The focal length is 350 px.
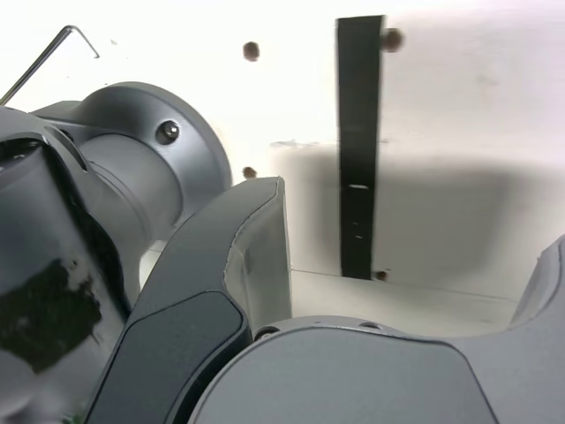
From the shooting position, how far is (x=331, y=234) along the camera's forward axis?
211 mm

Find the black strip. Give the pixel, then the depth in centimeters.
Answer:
[359, 149], 17.5 centimeters

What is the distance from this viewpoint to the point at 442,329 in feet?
0.752

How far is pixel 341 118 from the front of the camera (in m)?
0.169

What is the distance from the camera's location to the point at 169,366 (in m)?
0.061

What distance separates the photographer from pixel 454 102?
15.1 cm

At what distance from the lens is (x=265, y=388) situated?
0.176ft

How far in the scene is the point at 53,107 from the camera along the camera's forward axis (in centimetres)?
20.3

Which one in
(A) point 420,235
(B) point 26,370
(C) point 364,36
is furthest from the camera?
(A) point 420,235

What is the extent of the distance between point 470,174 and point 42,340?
0.193m

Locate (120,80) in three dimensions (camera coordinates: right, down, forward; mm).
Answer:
(-89, -74, 192)

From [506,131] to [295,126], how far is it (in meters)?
0.097

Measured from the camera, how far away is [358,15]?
14.3 cm

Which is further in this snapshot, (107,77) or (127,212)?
(107,77)

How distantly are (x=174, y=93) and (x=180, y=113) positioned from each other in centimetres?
1.4

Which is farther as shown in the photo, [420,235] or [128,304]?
[420,235]

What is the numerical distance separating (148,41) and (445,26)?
5.48 inches

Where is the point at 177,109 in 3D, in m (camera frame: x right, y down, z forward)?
(-0.054, -0.054, 0.181)
